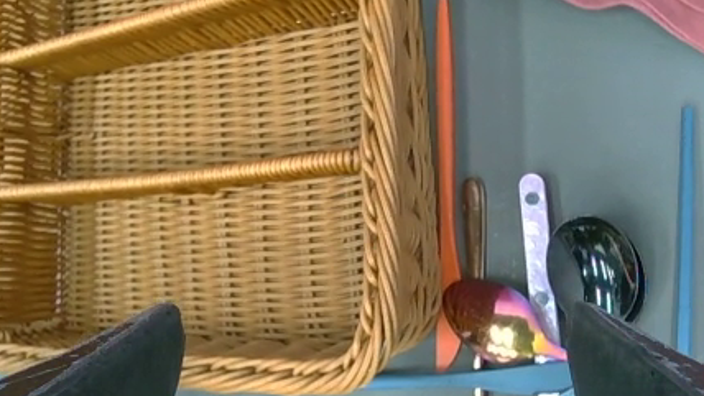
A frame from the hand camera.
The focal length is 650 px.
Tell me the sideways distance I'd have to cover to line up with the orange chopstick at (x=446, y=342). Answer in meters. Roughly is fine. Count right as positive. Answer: 0.03
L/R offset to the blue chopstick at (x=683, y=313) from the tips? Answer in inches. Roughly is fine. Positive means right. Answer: 5
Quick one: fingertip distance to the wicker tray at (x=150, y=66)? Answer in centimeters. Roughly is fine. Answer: 32
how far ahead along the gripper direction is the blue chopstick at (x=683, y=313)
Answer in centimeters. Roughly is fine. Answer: 7
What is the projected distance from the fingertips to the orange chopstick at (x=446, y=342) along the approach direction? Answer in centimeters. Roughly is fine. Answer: 8
